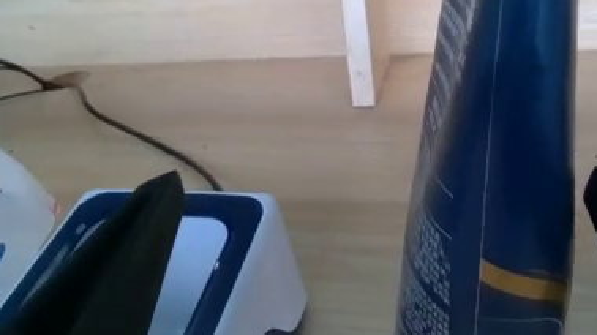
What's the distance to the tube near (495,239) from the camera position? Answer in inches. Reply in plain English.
The distance between the lens and the tube near (495,239) is 3.7 inches.

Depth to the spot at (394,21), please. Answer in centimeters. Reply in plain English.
Along the camera's viewing axis, the spot at (394,21) is 41.6 centimeters out.

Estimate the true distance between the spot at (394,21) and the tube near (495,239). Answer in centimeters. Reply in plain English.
In the real scene, the spot at (394,21) and the tube near (495,239) are separated by 34.9 centimeters, point to point.

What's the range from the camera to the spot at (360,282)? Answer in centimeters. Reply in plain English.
The spot at (360,282) sits 24.7 centimeters from the camera.

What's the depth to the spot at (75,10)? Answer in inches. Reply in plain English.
The spot at (75,10) is at a depth of 21.2 inches.

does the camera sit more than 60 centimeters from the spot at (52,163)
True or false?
false

